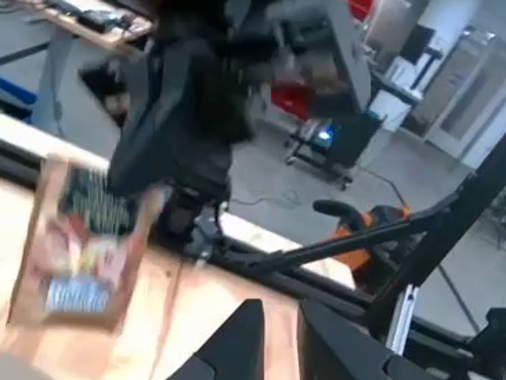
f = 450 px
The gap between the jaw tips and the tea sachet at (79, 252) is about 5.1 inches.
